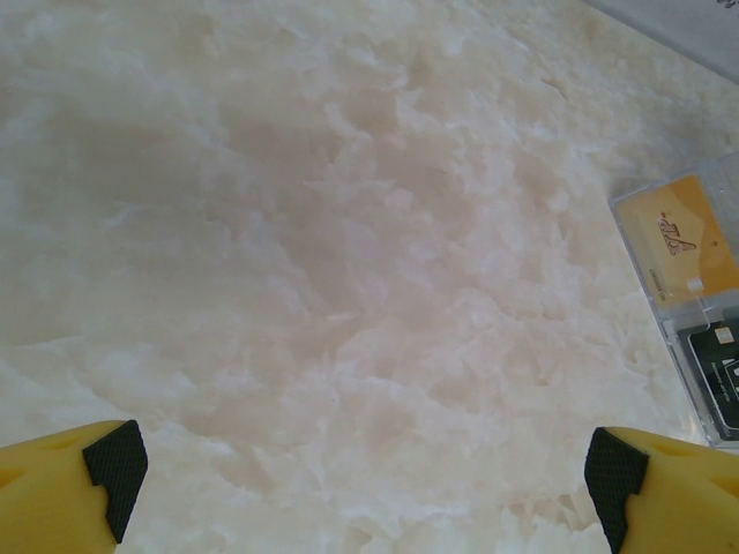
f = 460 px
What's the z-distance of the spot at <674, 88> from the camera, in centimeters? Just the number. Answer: 44
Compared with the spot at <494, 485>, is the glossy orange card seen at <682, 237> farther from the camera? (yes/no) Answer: yes
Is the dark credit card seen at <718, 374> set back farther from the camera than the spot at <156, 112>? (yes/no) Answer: yes
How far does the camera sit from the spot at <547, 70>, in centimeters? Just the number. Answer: 37
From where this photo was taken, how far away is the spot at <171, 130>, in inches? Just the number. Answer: 9
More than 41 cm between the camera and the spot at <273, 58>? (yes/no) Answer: no
